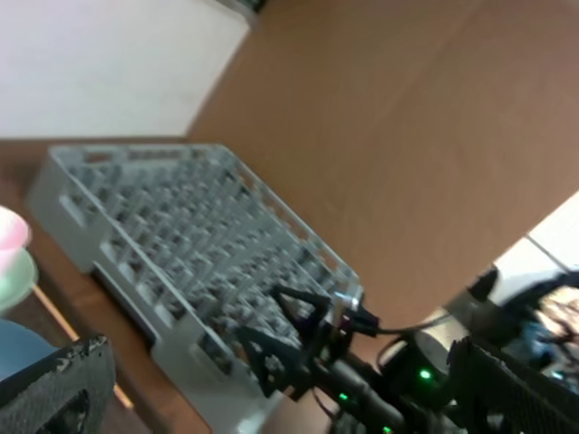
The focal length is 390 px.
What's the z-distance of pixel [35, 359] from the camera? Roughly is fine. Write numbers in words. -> Forty centimetres.
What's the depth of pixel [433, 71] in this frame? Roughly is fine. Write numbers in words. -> Eighty-nine centimetres.
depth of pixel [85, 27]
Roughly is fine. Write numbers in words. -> Sixty-two centimetres.
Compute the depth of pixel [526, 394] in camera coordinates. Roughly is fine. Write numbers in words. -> Seven centimetres.
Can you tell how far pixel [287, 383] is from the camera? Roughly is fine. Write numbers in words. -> Forty-one centimetres.
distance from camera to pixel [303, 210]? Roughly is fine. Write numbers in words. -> One hundred five centimetres.
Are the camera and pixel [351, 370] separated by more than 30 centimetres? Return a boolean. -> True
